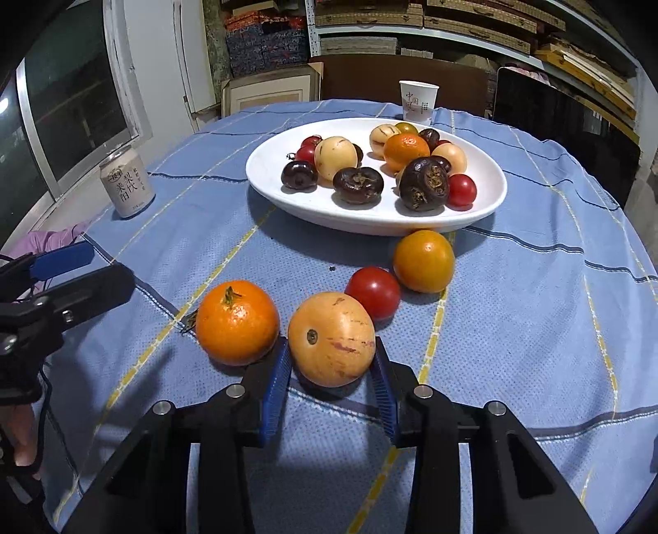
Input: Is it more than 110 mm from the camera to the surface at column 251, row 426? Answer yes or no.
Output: no
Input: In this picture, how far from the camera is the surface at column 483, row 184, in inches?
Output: 7.9 in
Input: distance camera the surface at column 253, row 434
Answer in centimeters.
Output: 6.1 cm
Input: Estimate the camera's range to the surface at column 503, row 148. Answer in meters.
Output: 0.331 m
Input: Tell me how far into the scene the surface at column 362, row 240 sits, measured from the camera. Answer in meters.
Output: 0.187 m
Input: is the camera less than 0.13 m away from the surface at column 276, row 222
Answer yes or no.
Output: no
